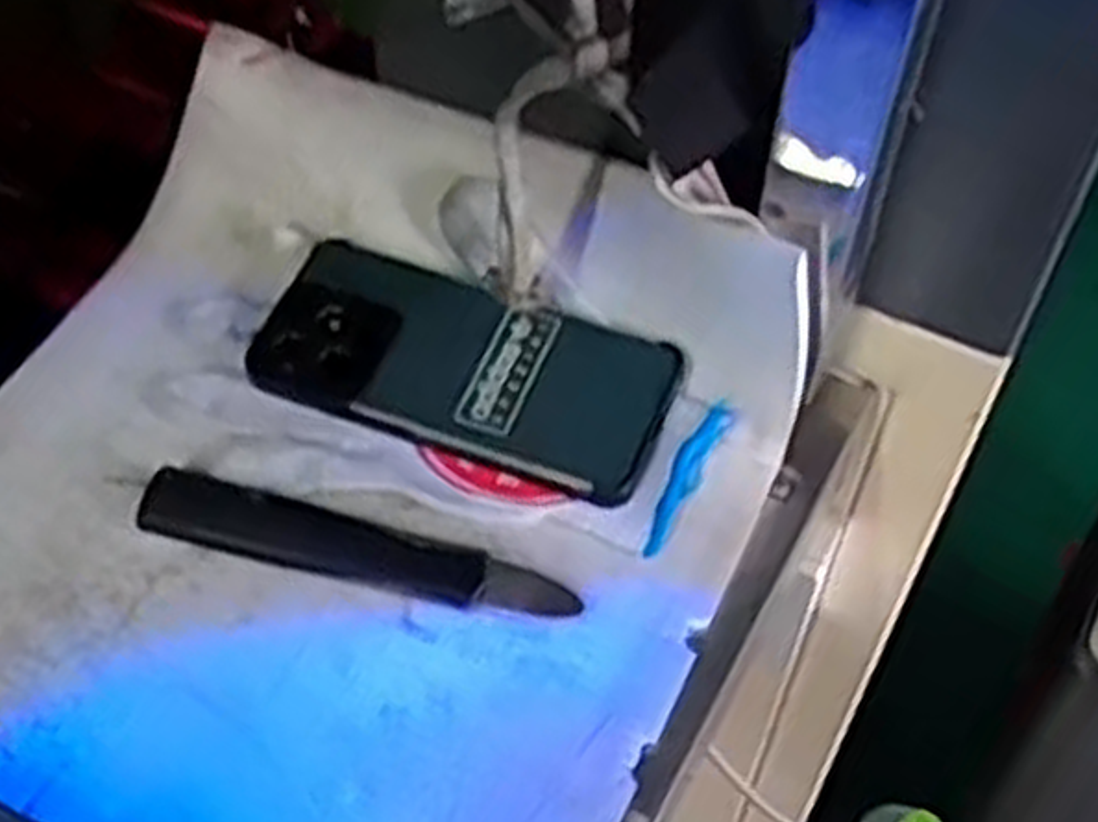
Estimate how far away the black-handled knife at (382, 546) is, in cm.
54.3
